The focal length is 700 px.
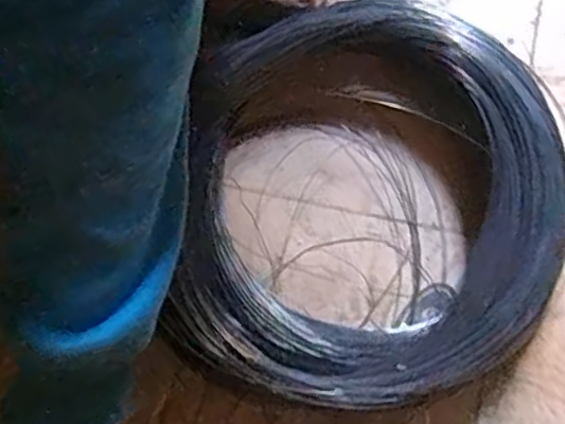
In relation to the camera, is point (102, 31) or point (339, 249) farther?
point (339, 249)

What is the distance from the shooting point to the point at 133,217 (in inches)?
13.41

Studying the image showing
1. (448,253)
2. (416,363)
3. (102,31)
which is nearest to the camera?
(102,31)

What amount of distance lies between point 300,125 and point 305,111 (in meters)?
0.012

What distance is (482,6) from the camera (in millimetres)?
603

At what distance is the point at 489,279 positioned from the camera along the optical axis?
0.490 meters

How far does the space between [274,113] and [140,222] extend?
0.260 m

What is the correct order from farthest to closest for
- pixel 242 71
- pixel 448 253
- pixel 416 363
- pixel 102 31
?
pixel 242 71, pixel 448 253, pixel 416 363, pixel 102 31

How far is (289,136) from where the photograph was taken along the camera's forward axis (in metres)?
0.572

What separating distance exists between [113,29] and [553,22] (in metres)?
0.421

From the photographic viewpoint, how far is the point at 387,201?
54.9 centimetres

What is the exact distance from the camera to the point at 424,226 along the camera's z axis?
1.764ft

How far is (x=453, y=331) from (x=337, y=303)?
0.304ft

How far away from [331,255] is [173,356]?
0.138 metres

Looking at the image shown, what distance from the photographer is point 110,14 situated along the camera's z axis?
31.1 centimetres

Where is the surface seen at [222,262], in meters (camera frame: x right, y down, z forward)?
(-0.044, 0.037, 0.527)

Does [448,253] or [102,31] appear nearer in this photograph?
[102,31]

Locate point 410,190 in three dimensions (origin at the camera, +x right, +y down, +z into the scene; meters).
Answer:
(0.101, -0.017, 0.546)

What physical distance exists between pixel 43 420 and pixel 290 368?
0.180 metres

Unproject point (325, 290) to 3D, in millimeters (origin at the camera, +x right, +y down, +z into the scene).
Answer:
(33, 60, 534)

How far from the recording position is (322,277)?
53.9cm

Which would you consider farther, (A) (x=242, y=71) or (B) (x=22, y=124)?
(A) (x=242, y=71)

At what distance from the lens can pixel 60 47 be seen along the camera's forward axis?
316 mm
